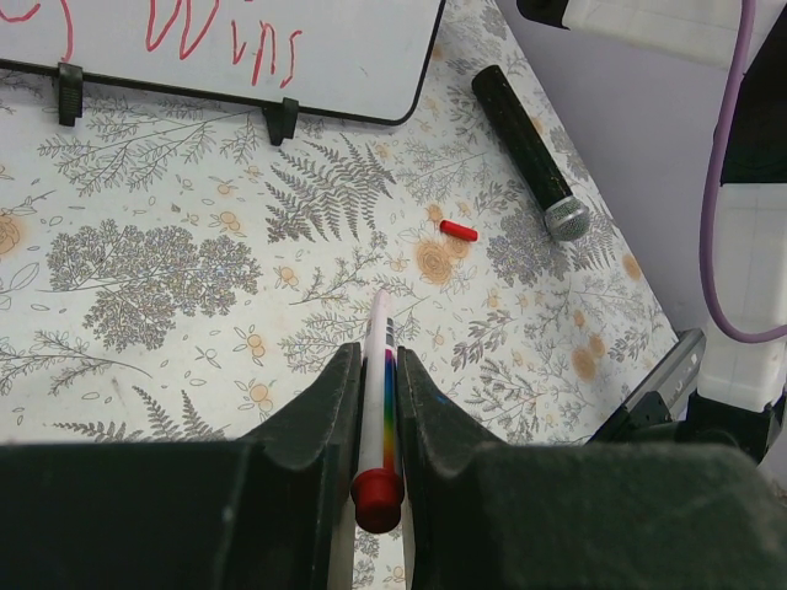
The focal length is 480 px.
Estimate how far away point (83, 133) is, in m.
0.323
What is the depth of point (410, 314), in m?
0.426
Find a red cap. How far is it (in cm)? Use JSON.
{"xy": [378, 488], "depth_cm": 8.7}
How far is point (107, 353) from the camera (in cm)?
28.7
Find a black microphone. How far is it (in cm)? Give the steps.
Position in the image: (567, 218)
Edge pixels: (485, 68), (577, 238)
Size in pixels = √((577 − 485)² + (238 − 68)²) = 193 px
Real size ≈ 23.1 cm
Depth = focal length × real size ÷ size in pixels = 480 × 23.1 ÷ 193 = 57.5 cm
